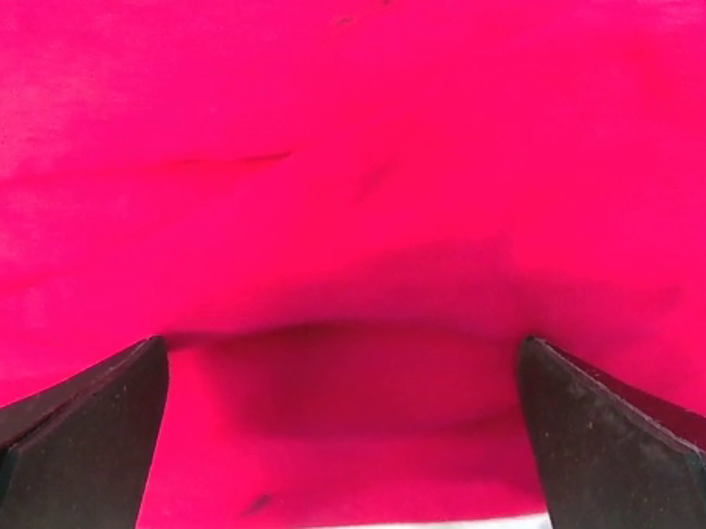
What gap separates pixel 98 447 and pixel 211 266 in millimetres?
52

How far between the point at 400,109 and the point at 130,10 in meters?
0.066

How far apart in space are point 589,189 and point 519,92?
1.06 inches

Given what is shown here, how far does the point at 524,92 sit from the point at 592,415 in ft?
0.233

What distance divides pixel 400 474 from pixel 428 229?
0.225ft

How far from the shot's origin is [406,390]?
6.08 inches

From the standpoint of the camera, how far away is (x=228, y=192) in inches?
5.71

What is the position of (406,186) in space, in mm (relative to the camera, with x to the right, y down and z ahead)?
(12, -18, 140)

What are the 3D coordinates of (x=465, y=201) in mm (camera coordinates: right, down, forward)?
(25, -14, 139)

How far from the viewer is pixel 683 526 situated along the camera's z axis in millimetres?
76

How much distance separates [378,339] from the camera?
0.153 metres

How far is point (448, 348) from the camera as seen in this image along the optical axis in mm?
152

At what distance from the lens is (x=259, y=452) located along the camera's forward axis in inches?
6.40

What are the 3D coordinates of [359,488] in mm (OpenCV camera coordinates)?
(2, 61, 165)

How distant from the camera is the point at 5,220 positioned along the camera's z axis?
6.01 inches

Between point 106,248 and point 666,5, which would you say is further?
point 106,248

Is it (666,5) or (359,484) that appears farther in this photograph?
(359,484)

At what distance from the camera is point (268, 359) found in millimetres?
157

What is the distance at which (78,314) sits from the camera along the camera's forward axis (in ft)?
0.508

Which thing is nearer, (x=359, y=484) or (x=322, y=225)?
(x=322, y=225)
